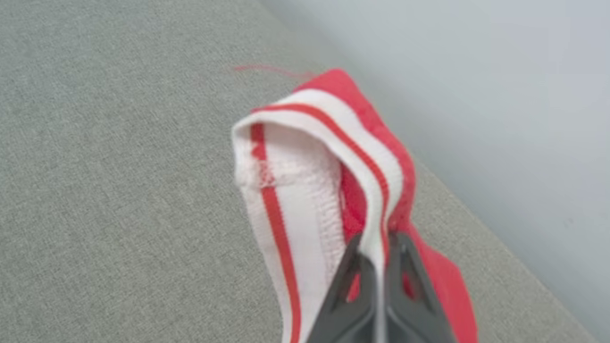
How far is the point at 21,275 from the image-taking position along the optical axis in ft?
0.921

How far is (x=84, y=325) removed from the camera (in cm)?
26.3

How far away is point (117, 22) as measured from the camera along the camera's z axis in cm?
44.1

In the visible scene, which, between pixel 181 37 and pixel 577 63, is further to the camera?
pixel 181 37

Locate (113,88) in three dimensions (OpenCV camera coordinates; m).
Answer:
(-0.151, -0.065, 0.383)

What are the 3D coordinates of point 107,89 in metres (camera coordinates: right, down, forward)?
(-0.155, -0.064, 0.382)

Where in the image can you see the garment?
[305,198]

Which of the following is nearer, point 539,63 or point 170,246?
point 170,246

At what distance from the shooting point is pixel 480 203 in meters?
0.504

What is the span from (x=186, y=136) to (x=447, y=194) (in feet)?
0.713

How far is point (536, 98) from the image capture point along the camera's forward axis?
39.2cm

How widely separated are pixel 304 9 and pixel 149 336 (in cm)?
52.4

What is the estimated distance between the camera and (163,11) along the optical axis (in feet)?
1.519

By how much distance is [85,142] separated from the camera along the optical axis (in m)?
0.346

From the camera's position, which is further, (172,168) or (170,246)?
(172,168)

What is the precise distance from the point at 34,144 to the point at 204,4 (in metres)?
0.226

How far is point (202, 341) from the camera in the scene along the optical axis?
25.9cm

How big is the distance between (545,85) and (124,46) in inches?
14.85
